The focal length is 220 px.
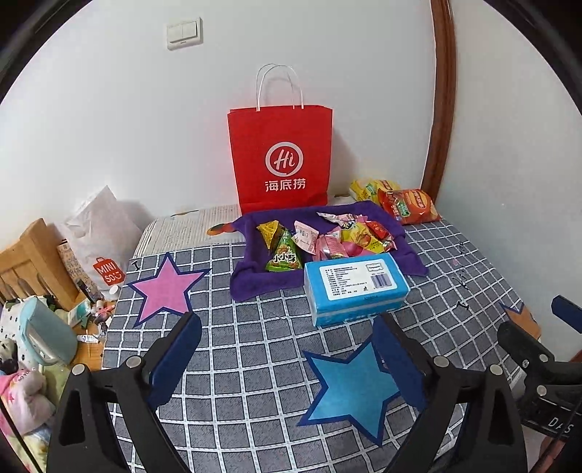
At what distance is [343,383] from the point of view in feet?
0.835

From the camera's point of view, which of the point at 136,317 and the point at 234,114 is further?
the point at 234,114

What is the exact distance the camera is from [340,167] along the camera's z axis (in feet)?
2.086

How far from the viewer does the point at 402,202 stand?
52.4 cm

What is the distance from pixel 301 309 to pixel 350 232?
176 mm

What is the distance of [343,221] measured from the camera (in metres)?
0.500

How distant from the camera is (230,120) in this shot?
0.385 metres

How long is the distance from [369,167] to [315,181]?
0.857ft

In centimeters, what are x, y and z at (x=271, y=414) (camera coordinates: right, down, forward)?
(-1.8, 20.1, 22.3)

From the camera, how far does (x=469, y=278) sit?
37.7cm

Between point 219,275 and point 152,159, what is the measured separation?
381mm

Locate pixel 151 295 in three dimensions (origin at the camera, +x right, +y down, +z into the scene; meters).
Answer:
(-0.262, 0.084, 0.371)

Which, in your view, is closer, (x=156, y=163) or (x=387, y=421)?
(x=387, y=421)

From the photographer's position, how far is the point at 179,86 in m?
0.385

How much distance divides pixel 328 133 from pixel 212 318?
0.442 metres

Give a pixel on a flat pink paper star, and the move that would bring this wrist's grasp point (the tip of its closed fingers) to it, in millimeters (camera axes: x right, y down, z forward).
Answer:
[166, 287], offset (-236, 34, 257)

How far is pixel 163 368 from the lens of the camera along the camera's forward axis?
0.069 m

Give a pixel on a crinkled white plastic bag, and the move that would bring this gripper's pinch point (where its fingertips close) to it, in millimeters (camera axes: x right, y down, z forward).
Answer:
(98, 233), offset (-473, -83, 282)

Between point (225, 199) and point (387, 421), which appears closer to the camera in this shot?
point (387, 421)
